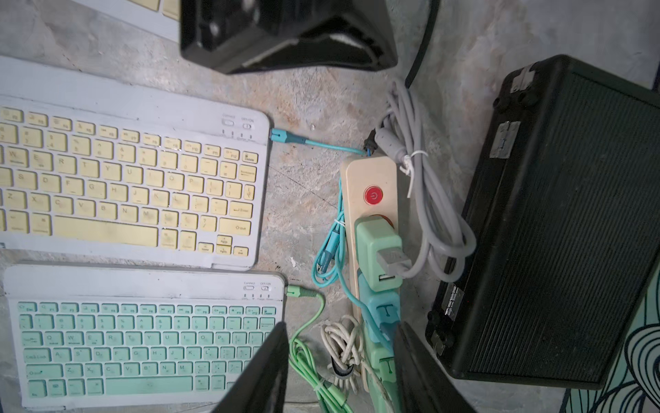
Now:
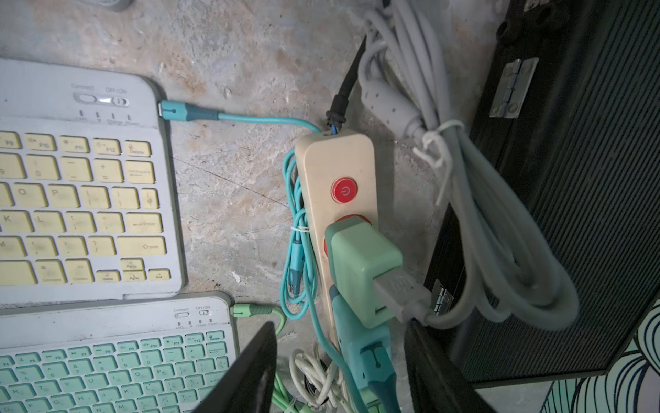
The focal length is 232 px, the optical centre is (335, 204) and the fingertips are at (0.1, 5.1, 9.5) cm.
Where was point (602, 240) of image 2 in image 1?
[578, 255]
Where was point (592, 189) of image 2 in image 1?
[565, 212]
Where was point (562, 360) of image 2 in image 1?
[557, 366]
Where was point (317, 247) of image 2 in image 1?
[350, 237]
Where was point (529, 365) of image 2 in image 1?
[528, 365]
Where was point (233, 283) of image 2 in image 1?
[290, 267]
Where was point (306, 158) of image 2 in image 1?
[348, 170]
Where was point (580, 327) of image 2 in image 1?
[570, 335]
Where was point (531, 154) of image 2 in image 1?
[518, 182]
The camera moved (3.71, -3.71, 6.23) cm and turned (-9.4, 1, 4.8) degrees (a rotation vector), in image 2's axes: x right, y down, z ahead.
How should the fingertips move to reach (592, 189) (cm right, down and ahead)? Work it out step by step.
Match in image 1: (565, 212)
Lens distortion: small
With the camera's turn undone = (565, 212) rotated by (9.4, -1, -4.8) degrees = (559, 155)
Shift in y = 155 - 189 = -34 px
Pixels from centre = 155 - 204 = -49 px
Depth = (focal length × move down - pixels from centre × move ahead) / shift = (232 × (-3.71) - (-49) × 6.23) / (-34) = (-860.72 - (-305.27)) / (-34) = -555.45 / (-34) = 16.3 cm
Right of the camera = (x - centre x) × depth / focal length = (592 - 335) × 16.3 / 232 = 18.1 cm
Down from the camera = (y - centre y) × depth / focal length = (189 - 204) × 16.3 / 232 = -1.1 cm
From the fingertips = (right, down, depth) - fingertips = (18.1, -1.1, 16.3) - (0.1, 5.1, 9.5) = (18.0, -6.2, 6.8) cm
Is that point where the fingertips would close? no
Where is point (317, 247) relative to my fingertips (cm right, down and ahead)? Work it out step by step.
Match in image 1: (350, 237)
Lens distortion: small
With the camera's turn undone = (350, 237) rotated by (9.4, -1, -4.8) degrees = (347, 198)
Shift in y = 198 - 247 = -49 px
Pixels from centre = 198 - 204 = -6 px
Depth = (focal length × move down - pixels from centre × move ahead) / shift = (232 × (-3.71) - (-6) × 6.23) / (-49) = (-860.72 - (-37.38)) / (-49) = -823.34 / (-49) = 16.8 cm
Right of the camera ≈ -1.3 cm
Down from the camera ≈ 2.9 cm
From the fingertips = (right, down, depth) - fingertips = (-1.3, 2.9, 16.8) - (0.1, 5.1, 9.5) = (-1.4, -2.2, 7.3) cm
Is that point where the fingertips would close? no
